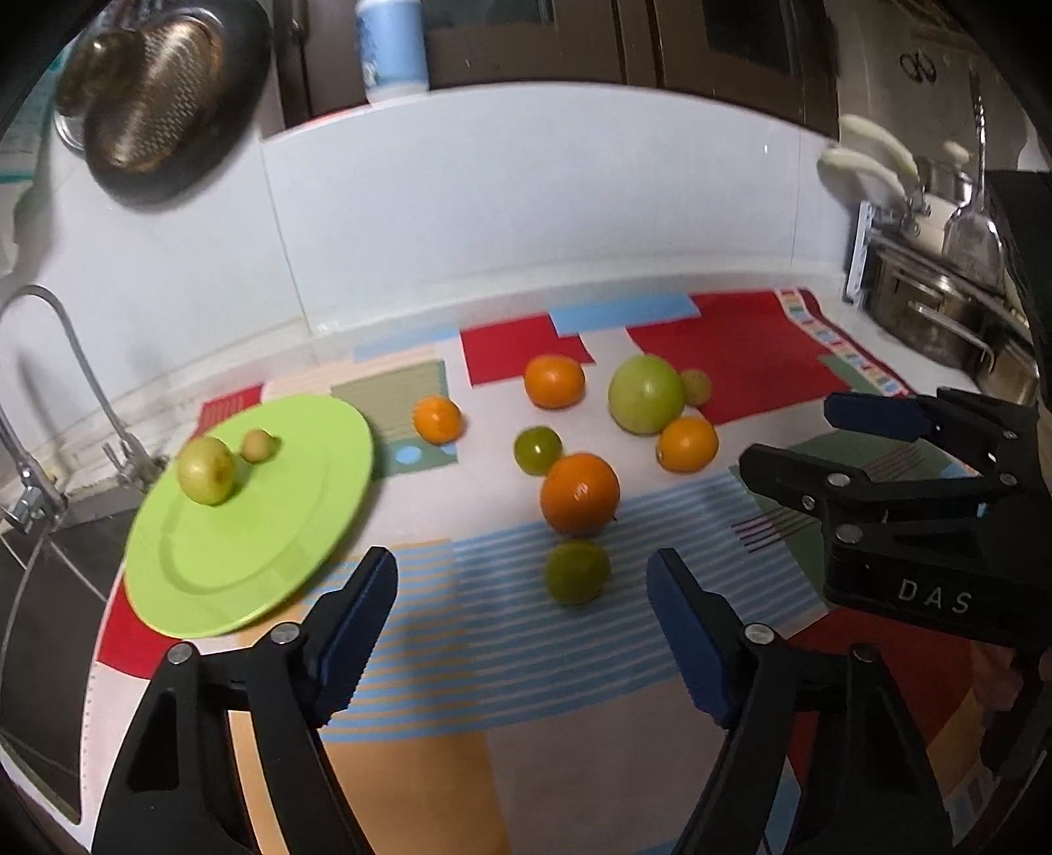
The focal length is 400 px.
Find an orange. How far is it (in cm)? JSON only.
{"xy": [578, 491], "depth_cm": 18.3}
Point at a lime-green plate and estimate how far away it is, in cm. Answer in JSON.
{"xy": [202, 571], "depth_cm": 19.0}
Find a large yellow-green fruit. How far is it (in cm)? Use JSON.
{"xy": [644, 396], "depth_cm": 23.2}
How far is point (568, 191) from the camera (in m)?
0.33
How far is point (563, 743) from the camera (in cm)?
12.4
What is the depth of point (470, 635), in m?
0.17
